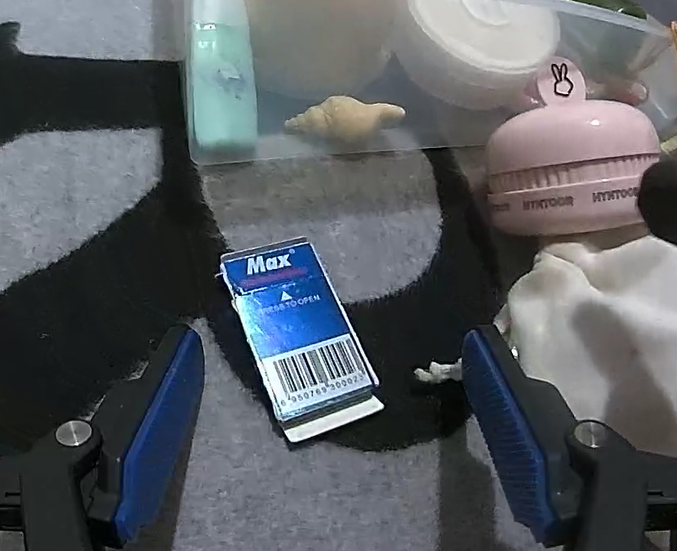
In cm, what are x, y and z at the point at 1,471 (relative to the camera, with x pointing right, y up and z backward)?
(-5.7, -3.6, -6.8)

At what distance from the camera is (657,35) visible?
5.92 inches

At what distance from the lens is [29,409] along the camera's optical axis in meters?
0.108

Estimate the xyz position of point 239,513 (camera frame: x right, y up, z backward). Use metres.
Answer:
(-0.023, -0.058, -0.111)

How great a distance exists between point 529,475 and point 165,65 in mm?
185

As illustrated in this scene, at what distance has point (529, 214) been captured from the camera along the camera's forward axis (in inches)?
5.51

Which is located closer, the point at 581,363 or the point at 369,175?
the point at 581,363

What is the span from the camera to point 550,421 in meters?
0.083

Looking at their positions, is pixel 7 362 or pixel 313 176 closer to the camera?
pixel 7 362

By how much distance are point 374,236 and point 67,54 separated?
0.477 feet

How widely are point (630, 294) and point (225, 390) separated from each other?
111mm

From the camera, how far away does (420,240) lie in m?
0.164

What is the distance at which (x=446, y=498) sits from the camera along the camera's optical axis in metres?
0.123

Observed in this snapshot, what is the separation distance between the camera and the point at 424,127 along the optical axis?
0.569 ft

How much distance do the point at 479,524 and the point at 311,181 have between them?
0.390 ft

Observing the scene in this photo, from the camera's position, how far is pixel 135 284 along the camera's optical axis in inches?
5.23

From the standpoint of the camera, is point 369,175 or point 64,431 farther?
point 369,175

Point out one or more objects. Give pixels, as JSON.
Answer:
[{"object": "clear plastic bin", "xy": [645, 23]}]
